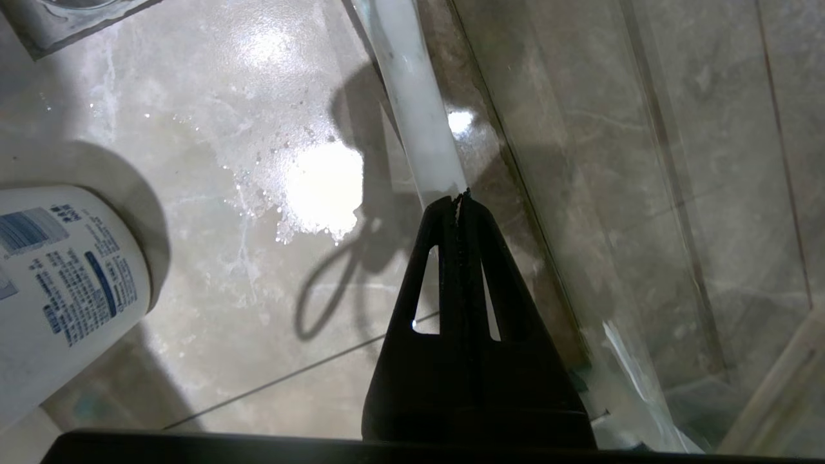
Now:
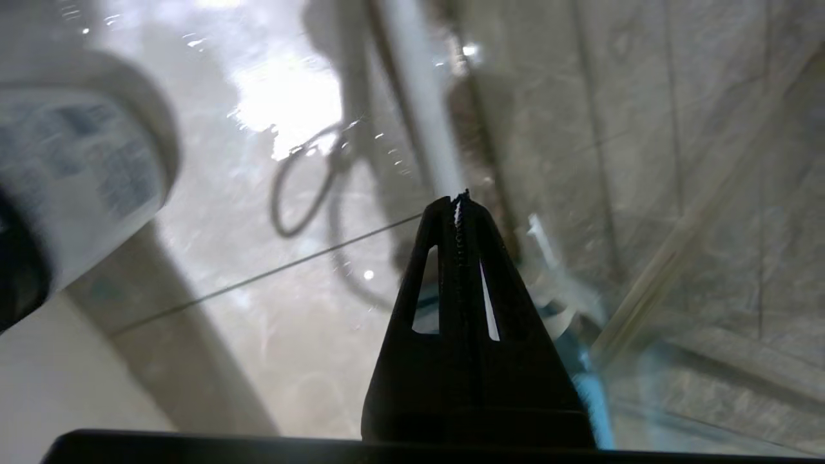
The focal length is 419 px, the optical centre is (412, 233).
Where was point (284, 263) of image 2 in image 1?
[295, 368]
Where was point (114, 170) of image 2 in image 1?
[70, 283]
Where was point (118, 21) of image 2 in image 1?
[100, 107]
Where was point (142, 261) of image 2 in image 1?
[132, 371]
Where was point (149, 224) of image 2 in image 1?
[138, 329]
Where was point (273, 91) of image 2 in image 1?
[271, 169]
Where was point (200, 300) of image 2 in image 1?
[197, 415]
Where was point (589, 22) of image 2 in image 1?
[657, 56]
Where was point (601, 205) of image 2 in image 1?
[691, 281]
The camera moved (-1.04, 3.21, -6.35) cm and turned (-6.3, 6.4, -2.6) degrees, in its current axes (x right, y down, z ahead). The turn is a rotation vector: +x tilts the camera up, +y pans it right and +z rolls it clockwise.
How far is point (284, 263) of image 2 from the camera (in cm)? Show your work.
Match in image 1: (295, 368)
Lens distortion: small
Without the rotation = (295, 368) rotated by (6.3, -6.4, 2.6) degrees = (242, 316)
Shift in y = 316 - 263 = 53 px
Pixels from centre = 316 - 233 = 83 px
Depth = (focal length * move down - pixels from centre * move ahead) / shift = (419 * 3.21 - 83 * (-6.35)) / 53 = (1344.99 - (-527.05)) / 53 = 1872.04 / 53 = 35.3 cm
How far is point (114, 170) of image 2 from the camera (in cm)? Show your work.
Match in image 1: (70, 283)
Lens distortion: small
Without the rotation = (70, 283) rotated by (6.3, -6.4, 2.6) degrees = (-15, 221)
Shift in x = -15 - 114 = -129 px
Pixels from centre = -15 - 412 = -427 px
Depth = (focal length * move right - pixels from centre * move ahead) / shift = (419 * (-1.04) - (-427) * (-6.35)) / (-129) = (-435.76 - 2711.45) / (-129) = -3147.21 / (-129) = 24.4 cm
